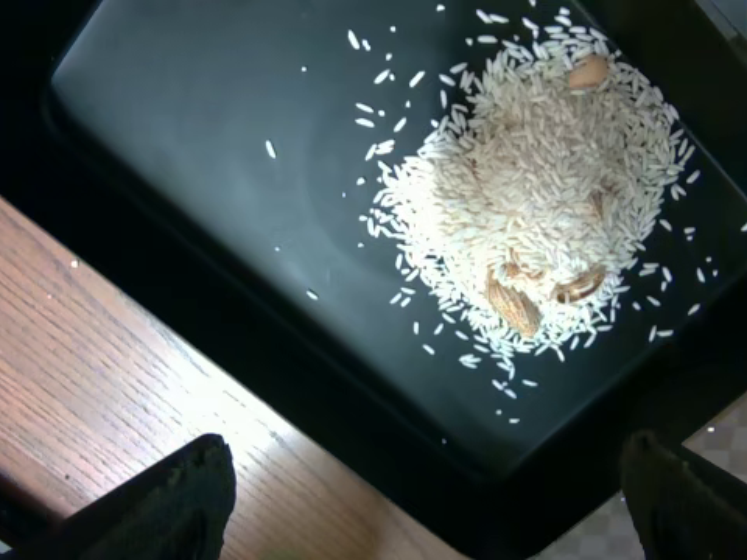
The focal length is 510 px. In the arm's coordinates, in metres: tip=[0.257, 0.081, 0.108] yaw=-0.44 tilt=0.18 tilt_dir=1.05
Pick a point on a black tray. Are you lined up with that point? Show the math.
Black tray: at (55, 134)
Spot straight below the gripper: (418, 285)
Error right in the image ≈ -0.140 m
Error up in the image ≈ 0.059 m
Image right, in the arm's axes = (cos(yaw), sin(yaw)) = (cos(-0.44), sin(-0.44)) = (0.905, -0.426)
Image up, in the arm's axes = (-sin(yaw), cos(yaw)) = (0.426, 0.905)
Move = error right × image right + error up × image up = -0.140 × (0.905, -0.426) + 0.059 × (0.426, 0.905) = (-0.102, 0.113) m
Target = tip + move = (0.257, 0.081) + (-0.102, 0.113) = (0.155, 0.194) m
Distance to move = √((-0.102)² + 0.113²) = 0.152 m
Lined up (within 0.02 m)? 0.152 ≥ 0.02, so no
